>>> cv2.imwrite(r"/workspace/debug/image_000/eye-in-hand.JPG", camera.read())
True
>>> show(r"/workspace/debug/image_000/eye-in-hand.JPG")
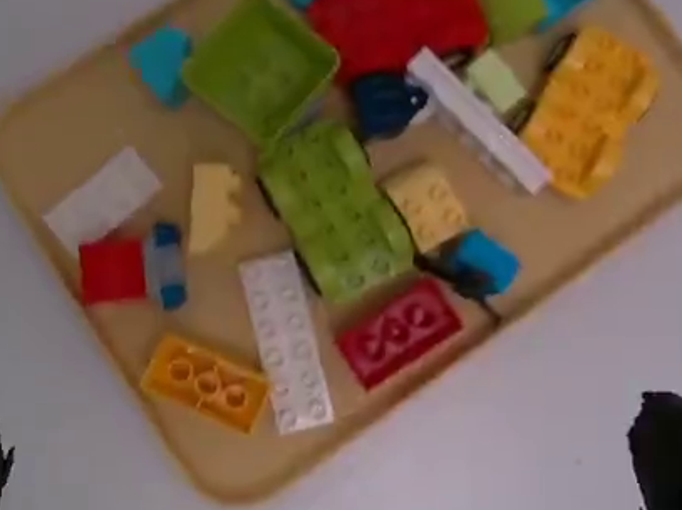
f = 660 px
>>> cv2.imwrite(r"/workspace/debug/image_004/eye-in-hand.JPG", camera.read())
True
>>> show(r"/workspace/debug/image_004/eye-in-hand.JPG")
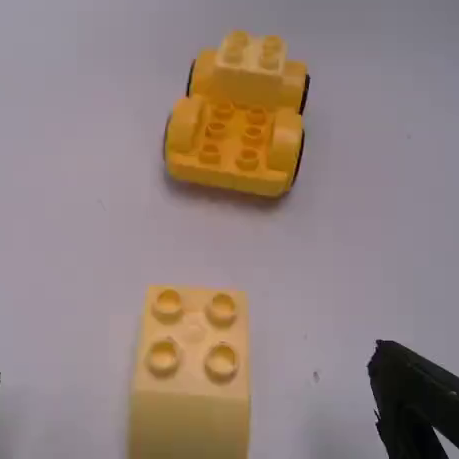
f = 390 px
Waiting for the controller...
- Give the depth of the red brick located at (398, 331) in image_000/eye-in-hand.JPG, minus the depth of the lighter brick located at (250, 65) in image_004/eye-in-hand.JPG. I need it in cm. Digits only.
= 17.8
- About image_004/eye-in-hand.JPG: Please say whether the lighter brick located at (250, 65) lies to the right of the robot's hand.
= Yes
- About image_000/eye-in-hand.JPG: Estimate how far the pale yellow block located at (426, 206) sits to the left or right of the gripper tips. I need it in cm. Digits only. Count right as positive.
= +6.0
